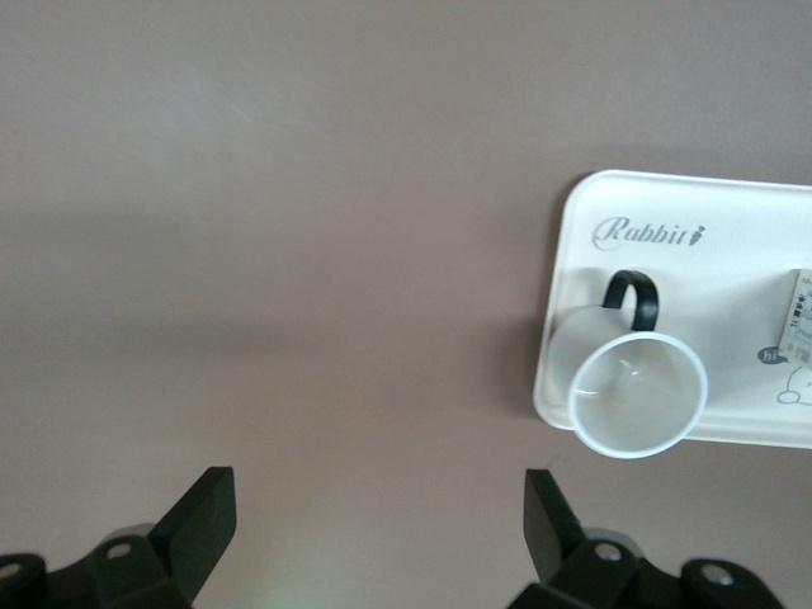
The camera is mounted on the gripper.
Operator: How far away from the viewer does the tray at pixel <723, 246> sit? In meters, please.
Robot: Estimated at 0.392m.
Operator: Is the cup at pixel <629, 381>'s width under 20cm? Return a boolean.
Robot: True
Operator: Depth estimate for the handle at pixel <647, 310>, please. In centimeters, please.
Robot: The camera is 33.1cm from the handle at pixel <647, 310>.
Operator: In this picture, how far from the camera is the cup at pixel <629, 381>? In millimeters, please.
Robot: It's 426mm away.
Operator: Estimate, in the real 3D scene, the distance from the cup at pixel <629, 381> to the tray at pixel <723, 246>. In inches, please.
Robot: I get 5.2in.
